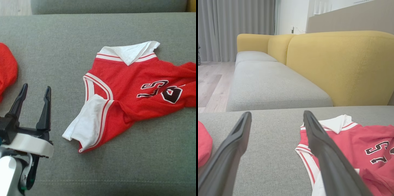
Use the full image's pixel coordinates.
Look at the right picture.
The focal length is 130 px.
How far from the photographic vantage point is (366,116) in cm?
48.8

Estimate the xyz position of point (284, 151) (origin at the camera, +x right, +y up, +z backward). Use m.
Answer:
(-0.023, -0.115, -0.280)

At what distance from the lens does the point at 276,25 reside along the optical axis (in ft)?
10.707

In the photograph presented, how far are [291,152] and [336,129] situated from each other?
0.140 metres

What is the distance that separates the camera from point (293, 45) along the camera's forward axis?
141.4cm

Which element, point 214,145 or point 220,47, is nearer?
point 214,145

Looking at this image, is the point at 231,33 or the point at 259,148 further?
the point at 231,33

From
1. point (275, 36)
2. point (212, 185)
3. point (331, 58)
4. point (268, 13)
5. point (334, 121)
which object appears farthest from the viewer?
point (268, 13)

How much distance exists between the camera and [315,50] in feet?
3.313

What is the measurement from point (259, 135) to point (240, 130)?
0.838 feet

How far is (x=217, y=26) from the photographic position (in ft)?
9.700

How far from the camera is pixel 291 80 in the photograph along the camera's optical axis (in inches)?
33.31

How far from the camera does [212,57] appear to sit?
10.311 ft

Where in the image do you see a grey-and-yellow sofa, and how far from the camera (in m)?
[276, 86], 0.723 m

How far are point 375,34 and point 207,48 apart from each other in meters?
3.584

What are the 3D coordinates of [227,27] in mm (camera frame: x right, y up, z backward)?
(-1639, 1720, -3051)

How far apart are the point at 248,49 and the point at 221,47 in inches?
42.59

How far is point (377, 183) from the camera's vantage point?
220mm
